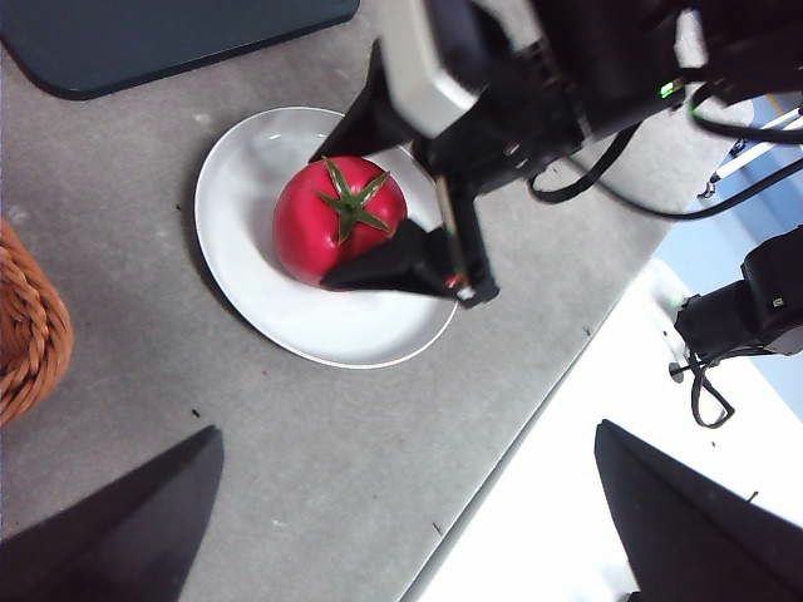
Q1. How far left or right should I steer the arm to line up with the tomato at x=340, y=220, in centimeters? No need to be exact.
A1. About 4 centimeters to the left.

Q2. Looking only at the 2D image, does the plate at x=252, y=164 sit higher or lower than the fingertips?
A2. In the 2D image, the plate at x=252, y=164 appears higher than the fingertips.

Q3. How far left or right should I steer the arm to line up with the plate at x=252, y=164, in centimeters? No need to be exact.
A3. About 10 centimeters to the left.

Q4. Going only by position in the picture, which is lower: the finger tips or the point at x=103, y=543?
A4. In the picture, the point at x=103, y=543 appears lower than the finger tips.

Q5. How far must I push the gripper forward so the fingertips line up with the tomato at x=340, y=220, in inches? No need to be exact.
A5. Still 8 inches.

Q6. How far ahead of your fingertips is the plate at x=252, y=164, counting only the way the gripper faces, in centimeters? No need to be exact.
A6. Still 27 centimeters.

